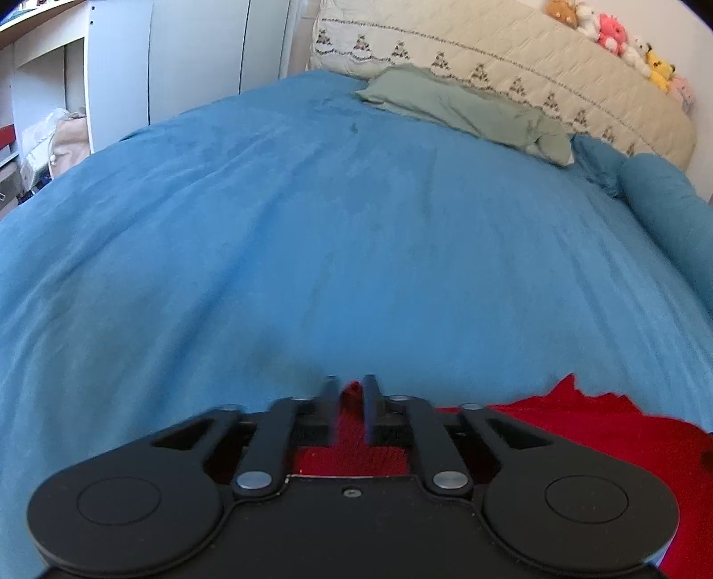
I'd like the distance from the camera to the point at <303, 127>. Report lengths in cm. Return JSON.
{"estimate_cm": 53.1}
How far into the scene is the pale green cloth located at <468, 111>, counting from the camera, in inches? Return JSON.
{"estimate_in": 30.5}
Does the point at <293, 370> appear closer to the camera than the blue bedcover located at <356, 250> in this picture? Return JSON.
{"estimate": true}
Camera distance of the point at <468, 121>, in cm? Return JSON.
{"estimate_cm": 77.7}
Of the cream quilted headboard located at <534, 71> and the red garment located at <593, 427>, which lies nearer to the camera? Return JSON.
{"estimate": "red garment"}
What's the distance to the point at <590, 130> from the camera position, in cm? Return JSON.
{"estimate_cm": 91.9}
